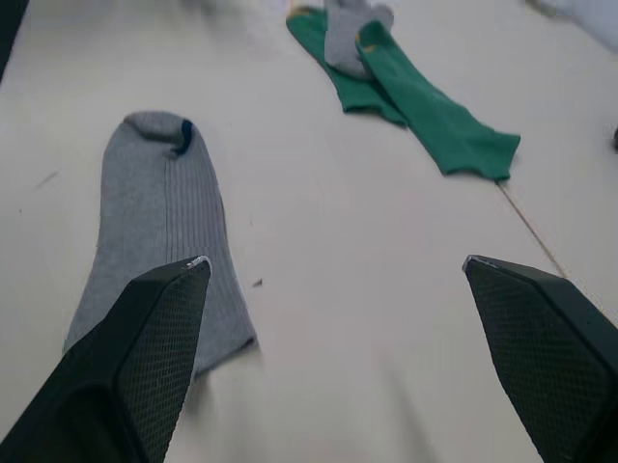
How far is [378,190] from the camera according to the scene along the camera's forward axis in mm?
306

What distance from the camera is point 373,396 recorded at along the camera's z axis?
0.206 meters

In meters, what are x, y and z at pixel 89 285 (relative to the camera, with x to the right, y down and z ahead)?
(-0.122, 0.031, 0.209)

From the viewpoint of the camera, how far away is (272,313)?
223mm

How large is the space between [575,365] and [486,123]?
397 mm

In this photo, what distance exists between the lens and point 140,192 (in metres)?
0.248

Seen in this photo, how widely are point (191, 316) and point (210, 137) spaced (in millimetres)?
241

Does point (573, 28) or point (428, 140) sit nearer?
point (428, 140)

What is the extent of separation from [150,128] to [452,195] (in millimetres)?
250

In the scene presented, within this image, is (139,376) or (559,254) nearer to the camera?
(139,376)

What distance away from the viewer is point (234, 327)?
8.14 inches

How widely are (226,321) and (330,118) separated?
223 mm

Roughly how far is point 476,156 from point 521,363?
31.5 cm

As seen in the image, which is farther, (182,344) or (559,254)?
(559,254)

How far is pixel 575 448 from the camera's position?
0.062m

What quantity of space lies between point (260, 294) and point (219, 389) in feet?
0.192

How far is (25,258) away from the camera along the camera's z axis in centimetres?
21.3

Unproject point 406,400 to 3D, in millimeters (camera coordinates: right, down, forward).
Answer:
(55, 96, 208)

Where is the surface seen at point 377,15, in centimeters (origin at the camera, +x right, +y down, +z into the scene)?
(9.1, -27.9, 48.4)

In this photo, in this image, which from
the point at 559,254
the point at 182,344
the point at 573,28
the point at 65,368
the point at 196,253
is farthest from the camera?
the point at 573,28

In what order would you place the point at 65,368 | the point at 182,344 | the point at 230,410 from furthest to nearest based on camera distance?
the point at 230,410 → the point at 182,344 → the point at 65,368

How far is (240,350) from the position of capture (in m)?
0.205

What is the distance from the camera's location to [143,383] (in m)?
0.064
